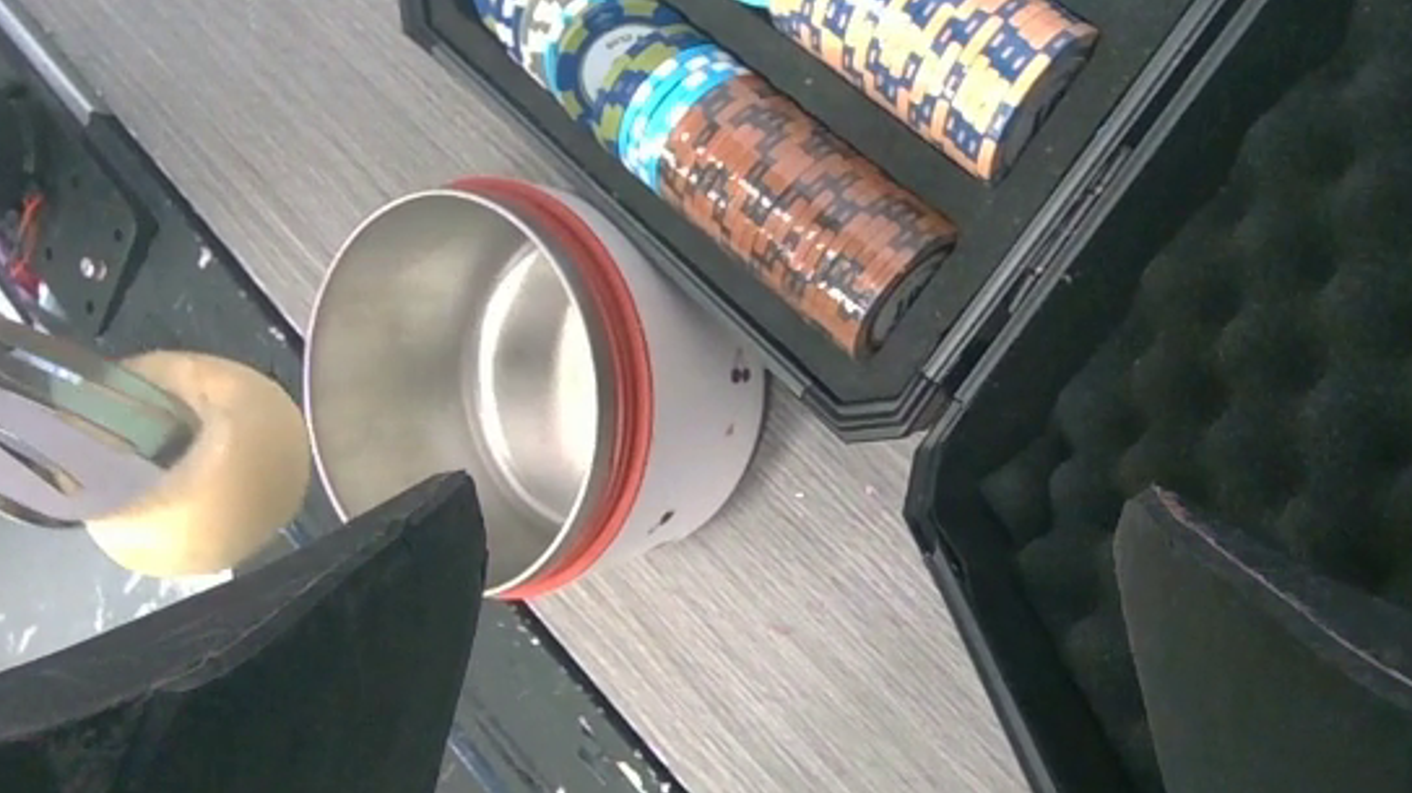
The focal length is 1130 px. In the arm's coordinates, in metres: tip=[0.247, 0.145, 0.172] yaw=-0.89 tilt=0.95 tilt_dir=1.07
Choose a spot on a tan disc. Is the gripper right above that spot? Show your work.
Tan disc: pixel (222, 503)
Where the gripper would land: (1039, 446)
Offset right in the image: about -0.159 m
Offset up in the image: about -0.012 m
Image right, in the arm's axes = (cos(yaw), sin(yaw)) = (cos(-0.89), sin(-0.89)) = (0.629, -0.777)
Image up, in the arm's axes = (-sin(yaw), cos(yaw)) = (0.777, 0.629)
Move = offset right * image right + offset up * image up = -0.159 * (0.629, -0.777) + (-0.012) * (0.777, 0.629) = (-0.109, 0.116) m
New position = tip + move = (0.247, 0.145) + (-0.109, 0.116) = (0.138, 0.261) m
Length of the move = sqrt((-0.109)^2 + 0.116^2) = 0.159 m
Lined up (within 0.02 m)? 0.159 >= 0.02, so no
